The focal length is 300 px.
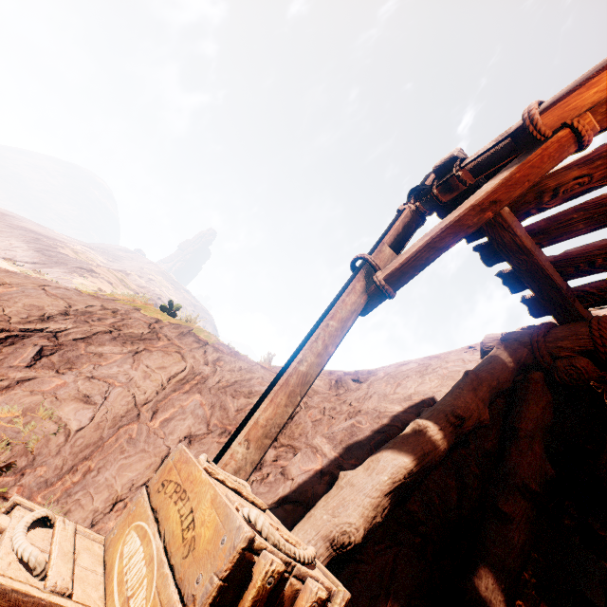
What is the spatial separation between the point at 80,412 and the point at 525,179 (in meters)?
4.45

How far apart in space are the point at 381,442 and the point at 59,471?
9.44 feet

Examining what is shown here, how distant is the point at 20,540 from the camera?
4.32ft

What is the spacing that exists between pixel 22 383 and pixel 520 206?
203 inches

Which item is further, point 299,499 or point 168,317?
point 168,317

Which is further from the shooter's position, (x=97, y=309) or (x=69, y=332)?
(x=97, y=309)

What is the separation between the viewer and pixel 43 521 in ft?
5.15

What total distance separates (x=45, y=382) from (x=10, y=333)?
2.49ft

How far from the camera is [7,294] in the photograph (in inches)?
145

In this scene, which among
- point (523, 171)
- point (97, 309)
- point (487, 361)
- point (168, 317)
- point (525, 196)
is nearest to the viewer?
point (523, 171)

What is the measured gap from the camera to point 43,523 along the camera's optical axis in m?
1.58

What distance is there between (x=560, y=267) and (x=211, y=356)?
4.70 m

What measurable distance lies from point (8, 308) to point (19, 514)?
2997 mm

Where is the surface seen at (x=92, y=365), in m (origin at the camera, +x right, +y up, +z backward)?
(-2.45, -0.72, -3.52)

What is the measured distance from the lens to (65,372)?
3.27 meters

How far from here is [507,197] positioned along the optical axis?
2.36 m

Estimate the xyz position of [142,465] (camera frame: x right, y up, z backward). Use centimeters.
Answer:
(-163, -164, -308)

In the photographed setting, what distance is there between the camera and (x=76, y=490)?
2.58m

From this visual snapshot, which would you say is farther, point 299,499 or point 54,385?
point 54,385

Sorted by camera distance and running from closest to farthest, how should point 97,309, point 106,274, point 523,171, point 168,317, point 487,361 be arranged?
point 523,171, point 487,361, point 97,309, point 168,317, point 106,274

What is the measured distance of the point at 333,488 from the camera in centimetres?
248

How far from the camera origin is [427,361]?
6441 mm

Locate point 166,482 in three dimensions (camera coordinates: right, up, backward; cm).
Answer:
(-77, -101, -171)
